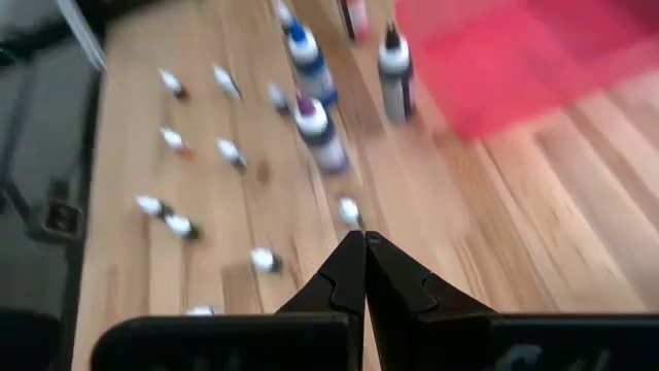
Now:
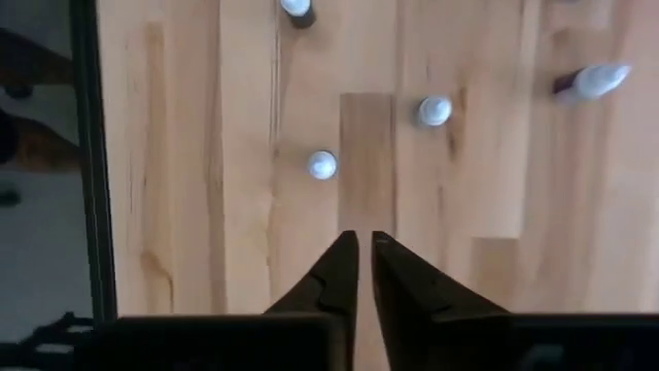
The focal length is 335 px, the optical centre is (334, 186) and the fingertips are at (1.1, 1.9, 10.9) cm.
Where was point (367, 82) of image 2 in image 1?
[234, 257]
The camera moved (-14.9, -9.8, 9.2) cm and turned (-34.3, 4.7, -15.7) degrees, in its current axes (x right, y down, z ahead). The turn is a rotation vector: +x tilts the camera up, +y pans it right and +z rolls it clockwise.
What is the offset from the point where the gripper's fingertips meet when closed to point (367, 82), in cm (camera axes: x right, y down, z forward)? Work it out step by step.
In image 1: (234, 257)
Lens distortion: small
Without the rotation = (234, 257) rotated by (34.3, -4.7, 15.7) degrees = (205, 11)
Disparity in x = 205 - 367 = -162 px
Pixels from centre = 205 - 334 = -129 px
Depth = (focal length × move right - pixels from centre × move ahead) / disparity = (335 × (-14.9) - (-129) × 9.2) / (-162) = (-4991.5 - (-1186.8)) / (-162) = -3804.7 / (-162) = 23.5 cm
Right of the camera = (x - centre x) × depth / focal length = (367 - 334) × 23.5 / 335 = 2.3 cm
Down from the camera = (y - centre y) × depth / focal length = (82 - 186) × 23.5 / 335 = -7.3 cm
Offset = (right, down, depth) - fingertips = (2.3, -7.3, 23.5) - (1.1, 1.9, 10.9) = (1.2, -9.2, 12.6) cm
Would closing now pinch that exact spot? no
